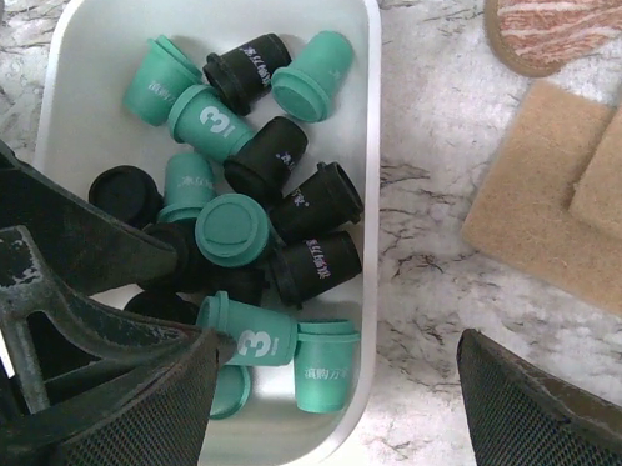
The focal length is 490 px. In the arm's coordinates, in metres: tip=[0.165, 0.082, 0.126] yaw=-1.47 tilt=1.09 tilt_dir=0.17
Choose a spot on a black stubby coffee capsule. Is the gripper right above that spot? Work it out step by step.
Black stubby coffee capsule: pixel (240, 74)
Spot straight below the gripper: (361, 362)
Error right in the image ≈ -0.061 m
Error up in the image ≈ 0.153 m
Image right, in the arm's axes = (cos(yaw), sin(yaw)) = (cos(-1.47), sin(-1.47)) = (0.101, -0.995)
Image up, in the arm's axes = (-sin(yaw), cos(yaw)) = (0.995, 0.101)
Move = error right × image right + error up × image up = -0.061 × (0.101, -0.995) + 0.153 × (0.995, 0.101) = (0.146, 0.076) m
New position = tip + move = (0.165, 0.082) + (0.146, 0.076) = (0.311, 0.158) m
Length of the move = √(0.146² + 0.076²) = 0.165 m
Lined up (within 0.02 m)? 0.165 ≥ 0.02, so no
